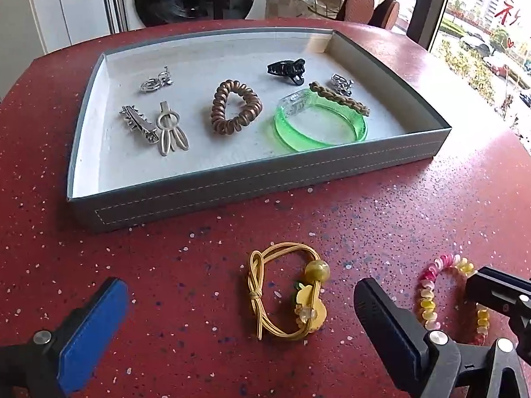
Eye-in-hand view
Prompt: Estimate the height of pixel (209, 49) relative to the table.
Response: 1.5 centimeters

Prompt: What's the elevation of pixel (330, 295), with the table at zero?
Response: 0.0 centimeters

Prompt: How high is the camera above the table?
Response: 14.0 centimeters

